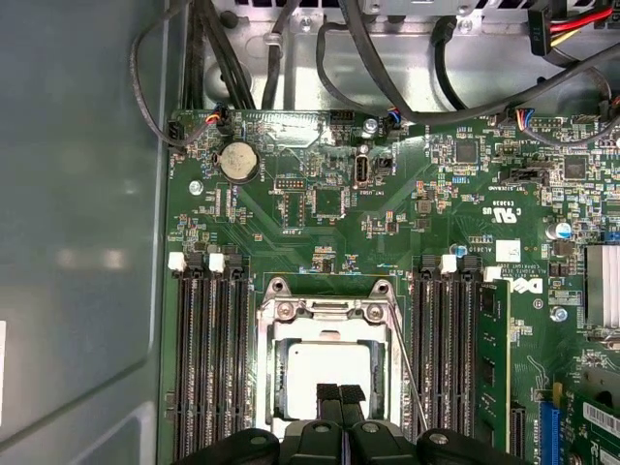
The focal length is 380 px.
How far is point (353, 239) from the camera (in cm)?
20.6
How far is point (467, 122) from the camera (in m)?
0.207
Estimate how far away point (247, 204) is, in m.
0.208
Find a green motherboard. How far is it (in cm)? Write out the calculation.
Position in the image: (475, 220)
Edges: (164, 286), (587, 288)
Size in pixels = sqrt((587 - 164)^2 + (288 - 286)^2) = 423 px
Actual size: about 22.5 cm
Depth = focal length * actual size / size in pixels = 380 * 22.5 / 423 = 20.2 cm
